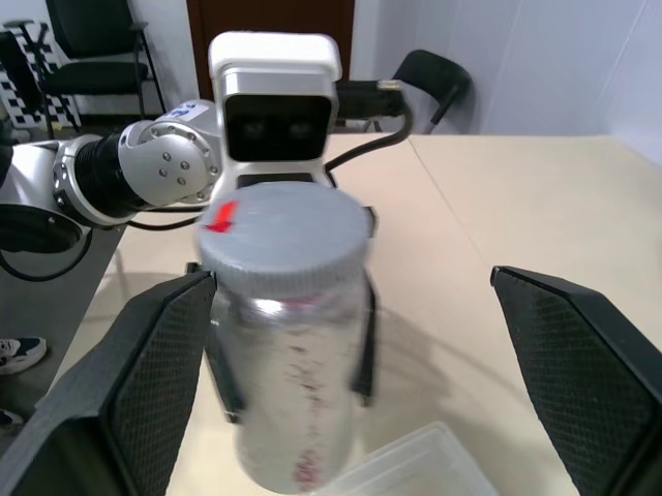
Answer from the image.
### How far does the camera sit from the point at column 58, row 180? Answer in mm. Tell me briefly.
Along the camera's viewing axis, the point at column 58, row 180 is 275 mm out.

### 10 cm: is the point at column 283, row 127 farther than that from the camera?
yes

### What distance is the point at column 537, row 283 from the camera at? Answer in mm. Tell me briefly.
The point at column 537, row 283 sits 84 mm from the camera.

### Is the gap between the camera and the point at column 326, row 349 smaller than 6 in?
yes

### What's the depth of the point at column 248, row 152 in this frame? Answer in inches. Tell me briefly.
The range from the camera to the point at column 248, row 152 is 6.6 in.

